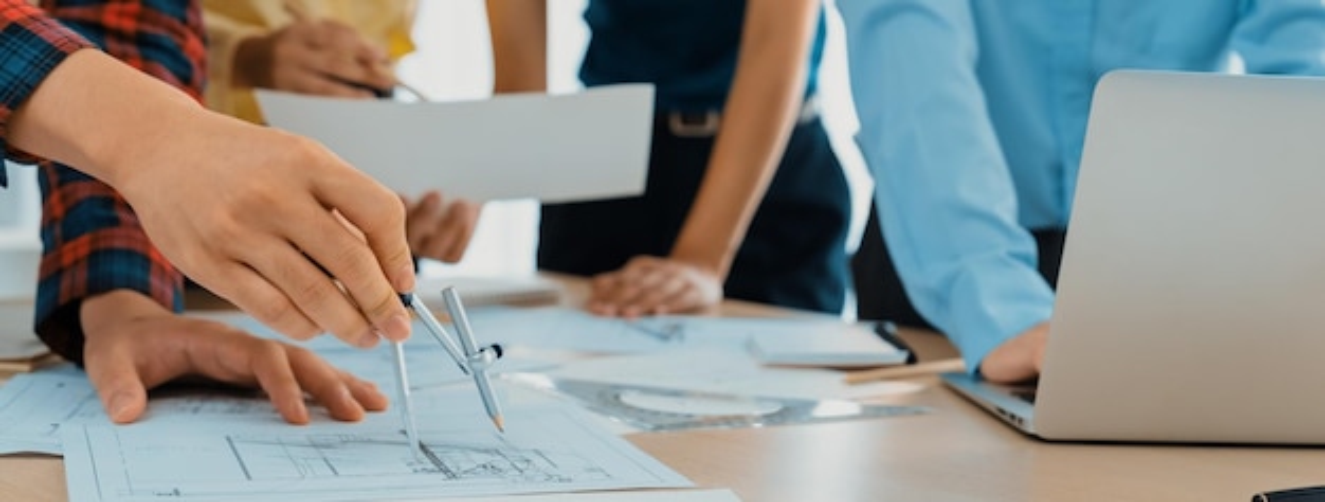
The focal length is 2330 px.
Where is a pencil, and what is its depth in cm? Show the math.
Pixel: (904, 371)
Opposite edges: (843, 380), (964, 363)
Size in pixels = √((964 - 843)² + (380 - 363)²) = 122 px
Real size ≈ 9.5 cm
Depth = focal length × real size / size in pixels = 2330 × 9.5 / 122 = 181.4 cm
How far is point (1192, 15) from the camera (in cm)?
202.9
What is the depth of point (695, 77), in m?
2.761
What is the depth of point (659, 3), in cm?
274.3
